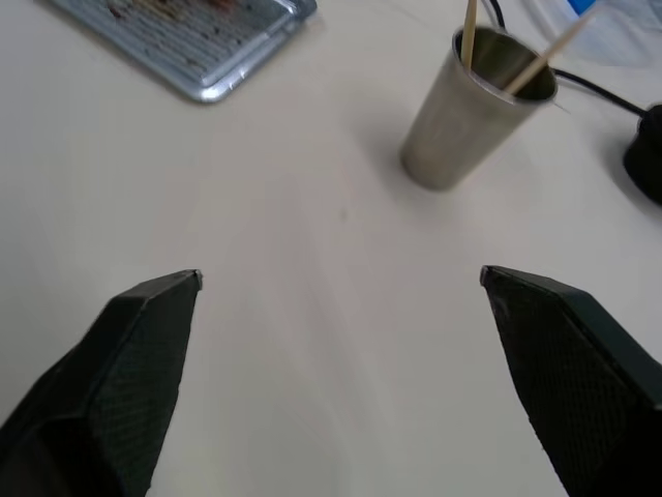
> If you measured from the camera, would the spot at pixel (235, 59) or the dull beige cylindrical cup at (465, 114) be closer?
dull beige cylindrical cup at (465, 114)
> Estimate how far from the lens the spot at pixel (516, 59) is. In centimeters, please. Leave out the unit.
24.6
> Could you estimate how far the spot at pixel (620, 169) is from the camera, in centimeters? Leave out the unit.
36.8
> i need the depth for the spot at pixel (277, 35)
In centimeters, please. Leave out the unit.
31.9
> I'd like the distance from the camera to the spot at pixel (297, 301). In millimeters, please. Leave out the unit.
214
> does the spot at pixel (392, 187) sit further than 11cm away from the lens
yes
